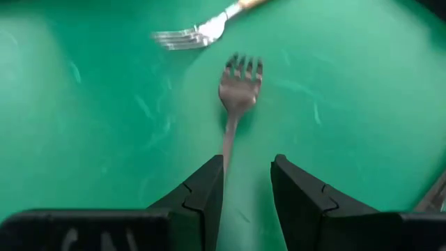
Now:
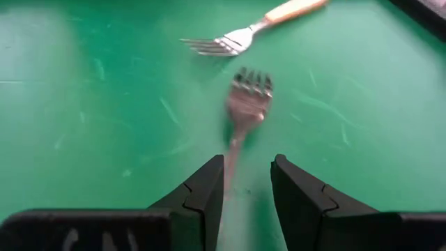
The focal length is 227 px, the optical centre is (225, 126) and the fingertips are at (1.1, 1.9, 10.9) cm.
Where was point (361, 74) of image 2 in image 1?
[337, 51]
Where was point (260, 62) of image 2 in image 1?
[234, 48]
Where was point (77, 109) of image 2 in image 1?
[56, 113]
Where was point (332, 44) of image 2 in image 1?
[308, 24]
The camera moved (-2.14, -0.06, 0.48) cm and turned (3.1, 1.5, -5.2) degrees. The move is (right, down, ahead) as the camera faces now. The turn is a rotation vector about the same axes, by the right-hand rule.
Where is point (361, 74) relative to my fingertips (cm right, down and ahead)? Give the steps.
In image 1: (337, 51)
Lens distortion: small
Without the rotation = (337, 51) rotated by (-3.1, -1.5, 5.2) degrees = (334, 75)
Shift in x = 334 - 361 = -27 px
Pixels from centre = 334 - 225 = 109 px
Depth = (focal length * move right - pixels from centre * move ahead) / shift = (227 * (-2.14) - 109 * 0.48) / (-27) = (-485.78 - 52.32) / (-27) = -538.1 / (-27) = 19.9 cm
Right of the camera = (x - centre x) * depth / focal length = (361 - 225) * 19.9 / 227 = 11.9 cm
Down from the camera = (y - centre y) * depth / focal length = (74 - 126) * 19.9 / 227 = -4.6 cm
Offset = (right, down, depth) - fingertips = (11.9, -4.6, 19.9) - (1.1, 1.9, 10.9) = (10.8, -6.5, 9.0) cm
Would the fingertips close on that exact spot? no
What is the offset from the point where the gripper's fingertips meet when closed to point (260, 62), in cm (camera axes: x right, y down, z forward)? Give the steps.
In image 1: (234, 48)
Lens distortion: small
Without the rotation = (234, 48) rotated by (-3.1, -1.5, 5.2) degrees = (234, 62)
Shift in x = 234 - 260 = -26 px
Pixels from centre = 234 - 225 = 9 px
Depth = (focal length * move right - pixels from centre * move ahead) / shift = (227 * (-2.14) - 9 * 0.48) / (-26) = (-485.78 - 4.32) / (-26) = -490.1 / (-26) = 18.9 cm
Right of the camera = (x - centre x) * depth / focal length = (260 - 225) * 18.9 / 227 = 2.9 cm
Down from the camera = (y - centre y) * depth / focal length = (62 - 126) * 18.9 / 227 = -5.3 cm
Offset = (right, down, depth) - fingertips = (2.9, -5.3, 18.9) - (1.1, 1.9, 10.9) = (1.8, -7.2, 8.0) cm
Would the fingertips close on that exact spot? no
